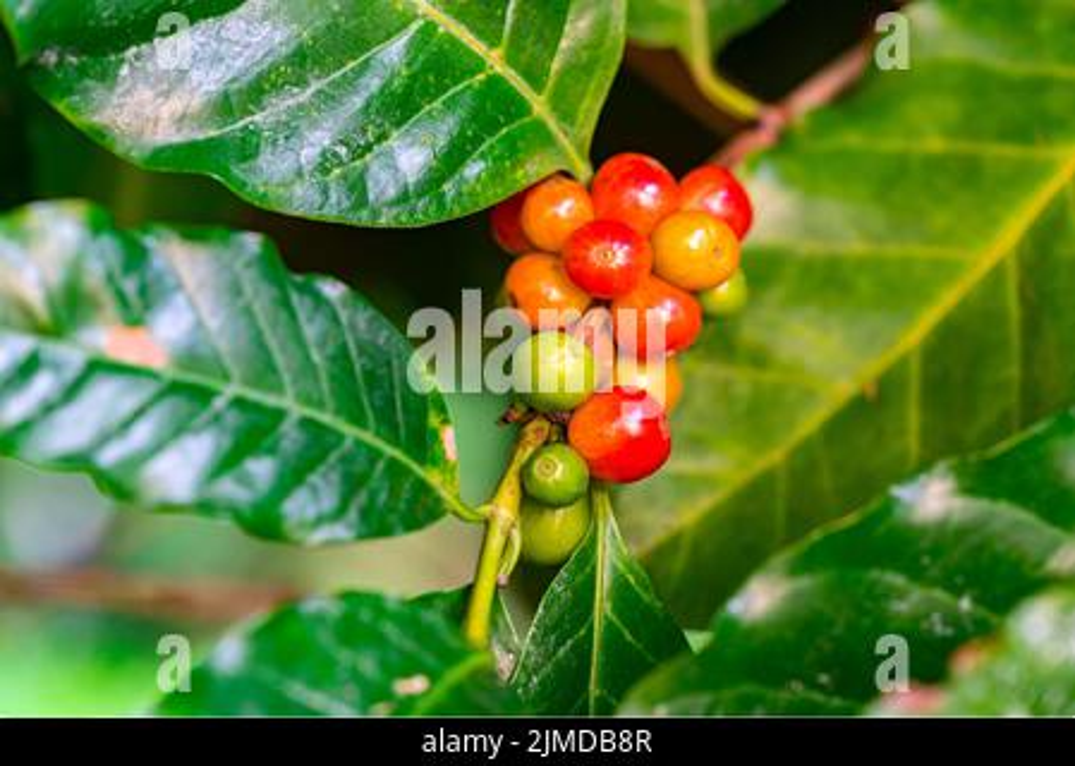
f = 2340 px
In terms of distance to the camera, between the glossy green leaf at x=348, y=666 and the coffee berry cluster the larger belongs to the coffee berry cluster.
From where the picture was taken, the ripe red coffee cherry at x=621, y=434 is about 34.0cm away.
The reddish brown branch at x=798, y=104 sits 43.7cm from the camera.
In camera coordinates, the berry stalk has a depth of 33.4cm.
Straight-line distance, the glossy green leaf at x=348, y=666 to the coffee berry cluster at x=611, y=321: 7.6cm.
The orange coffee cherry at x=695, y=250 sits 35.1cm from the camera.
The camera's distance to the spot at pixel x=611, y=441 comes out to 34.0cm.
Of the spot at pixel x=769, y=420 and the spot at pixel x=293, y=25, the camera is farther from the spot at pixel x=769, y=420.
